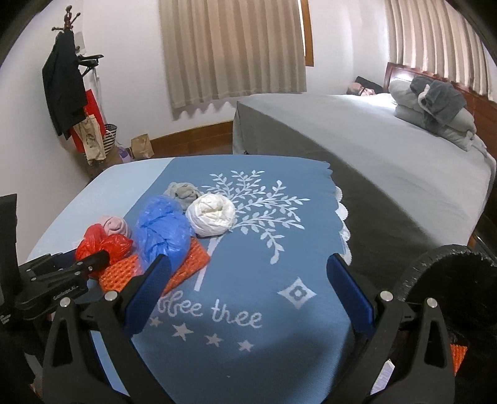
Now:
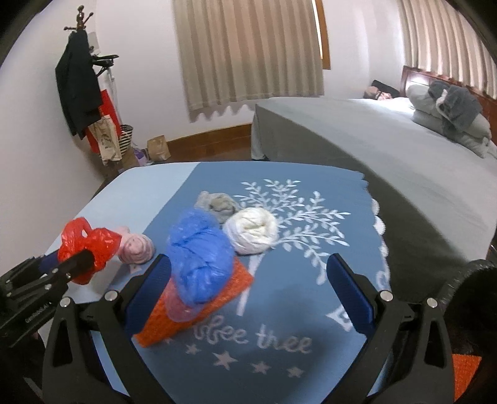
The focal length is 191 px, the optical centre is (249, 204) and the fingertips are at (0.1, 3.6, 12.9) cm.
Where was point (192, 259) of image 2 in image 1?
[153, 237]
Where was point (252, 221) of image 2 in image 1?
[209, 205]
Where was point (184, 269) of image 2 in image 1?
[146, 246]
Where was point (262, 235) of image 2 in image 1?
[218, 218]
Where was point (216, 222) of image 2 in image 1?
[180, 208]
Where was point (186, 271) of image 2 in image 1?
[148, 248]
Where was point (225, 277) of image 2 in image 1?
[182, 253]
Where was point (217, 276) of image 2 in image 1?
[173, 251]
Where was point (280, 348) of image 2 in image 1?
[232, 322]
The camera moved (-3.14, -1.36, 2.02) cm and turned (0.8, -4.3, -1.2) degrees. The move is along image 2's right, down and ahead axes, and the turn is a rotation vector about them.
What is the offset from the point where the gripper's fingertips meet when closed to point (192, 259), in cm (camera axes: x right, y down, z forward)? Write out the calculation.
In image 1: (153, 237)
Lens distortion: too large to triangulate
Estimated depth ≈ 14.7 cm
Right of the camera ≈ -4.7 cm
Down from the camera ≈ 4.5 cm
Offset = (right, down, depth) - fingertips = (-4.7, 4.5, 14.7) - (0.1, 3.6, 12.9) = (-4.8, 0.9, 1.8) cm
Between the fingers? no
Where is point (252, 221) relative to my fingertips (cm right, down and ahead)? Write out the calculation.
In image 1: (209, 205)
Lens distortion: small
Without the rotation = (209, 205) rotated by (-0.8, 4.3, 1.2) degrees = (224, 207)
Shift in x = 224 - 252 = -28 px
Pixels from centre = 224 - 249 = -25 px
Depth = (focal length · move right - pixels from centre · move ahead) / shift = (191 · (-3.14) - (-25) · 2.02) / (-28) = (-599.74 - (-50.5)) / (-28) = -549.24 / (-28) = 19.6 cm
Right of the camera = (x - centre x) · depth / focal length = (252 - 249) · 19.6 / 191 = 0.3 cm
Down from the camera = (y - centre y) · depth / focal length = (221 - 204) · 19.6 / 191 = 1.7 cm
Offset = (right, down, depth) - fingertips = (0.3, 1.7, 19.6) - (0.1, 3.6, 12.9) = (0.2, -1.9, 6.7) cm
Between the fingers? no
